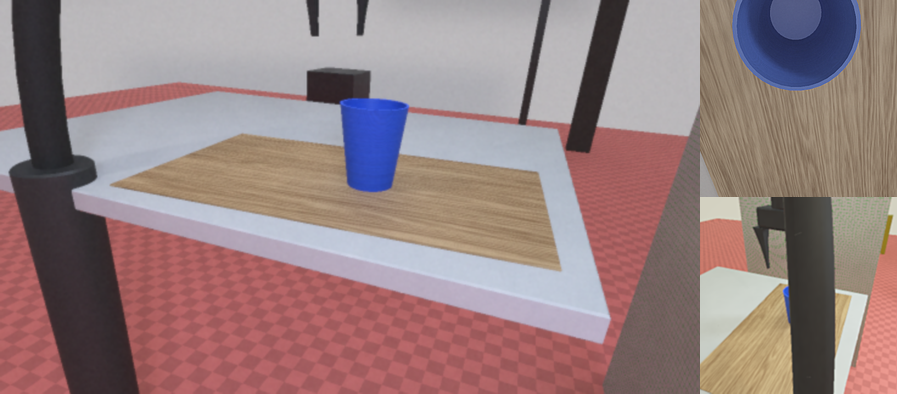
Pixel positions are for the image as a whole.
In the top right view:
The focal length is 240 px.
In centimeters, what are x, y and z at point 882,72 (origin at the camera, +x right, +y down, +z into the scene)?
(10.0, -3.2, 28.9)

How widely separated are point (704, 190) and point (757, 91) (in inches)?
7.70

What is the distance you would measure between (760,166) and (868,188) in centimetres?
17.0

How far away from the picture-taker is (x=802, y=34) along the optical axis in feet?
0.864

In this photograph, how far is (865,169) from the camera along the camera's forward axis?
35.5 cm

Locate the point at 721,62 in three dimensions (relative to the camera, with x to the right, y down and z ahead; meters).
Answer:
(-0.091, -0.043, 0.280)

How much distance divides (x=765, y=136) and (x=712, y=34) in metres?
0.146

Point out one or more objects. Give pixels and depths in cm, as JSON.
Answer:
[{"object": "cup", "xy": [796, 40], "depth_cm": 26.4}]

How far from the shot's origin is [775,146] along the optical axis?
1.099ft

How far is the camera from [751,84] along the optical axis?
293 mm

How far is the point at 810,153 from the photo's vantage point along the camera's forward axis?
34.1 centimetres

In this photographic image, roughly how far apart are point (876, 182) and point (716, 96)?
26.6 cm

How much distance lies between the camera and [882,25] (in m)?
0.265

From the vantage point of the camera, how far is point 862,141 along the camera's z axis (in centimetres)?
33.3

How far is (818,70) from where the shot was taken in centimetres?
19.2
